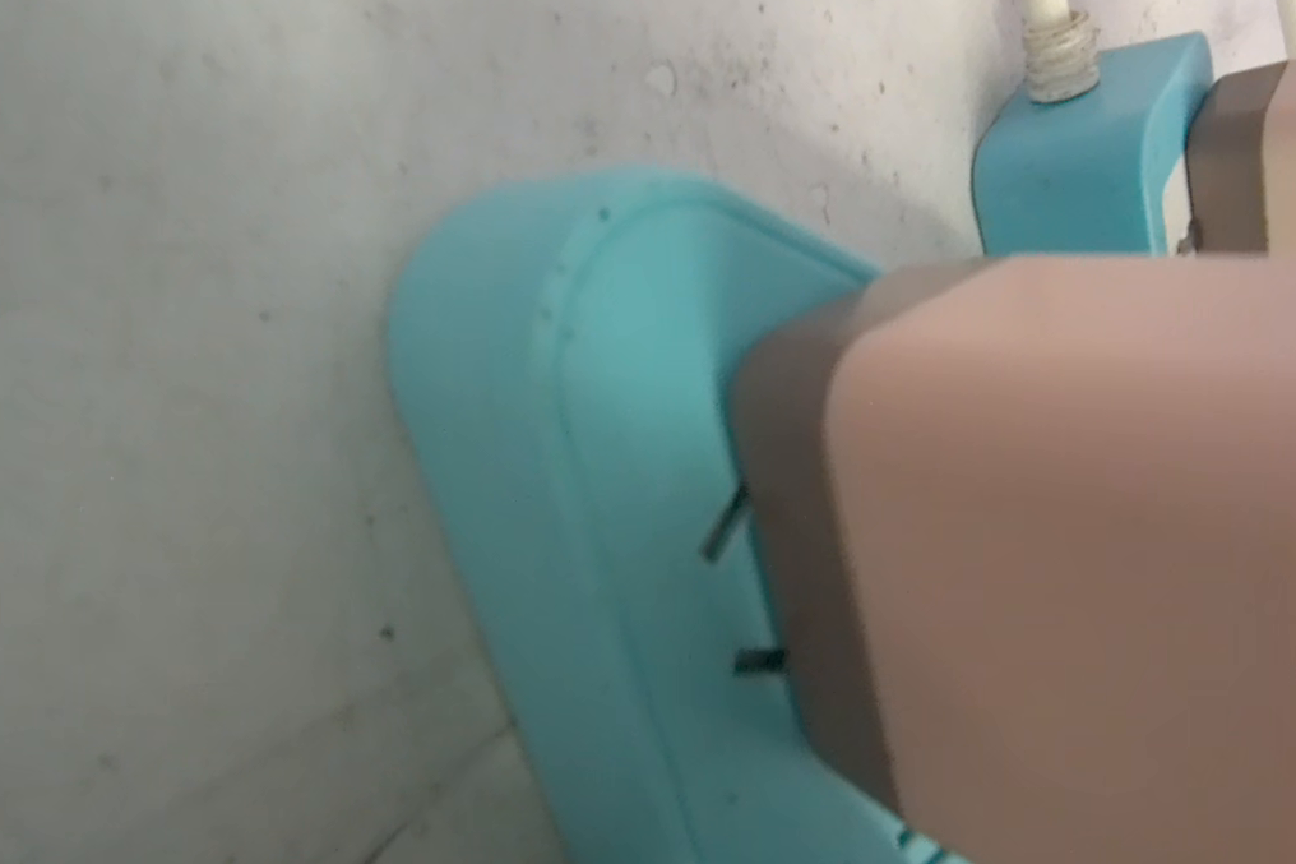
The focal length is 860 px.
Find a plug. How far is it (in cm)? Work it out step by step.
Location: (1074, 175)
Endpoints: (978, 145), (1185, 144)
Size in the image = √((1185 − 978)² + (145 − 144)²) = 207 px
Real size ≈ 3.6 cm
Depth = focal length × real size / size in the image = 860 × 3.6 / 207 = 15.0 cm
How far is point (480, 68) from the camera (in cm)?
8.7
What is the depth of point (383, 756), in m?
0.085
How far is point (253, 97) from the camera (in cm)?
7.2
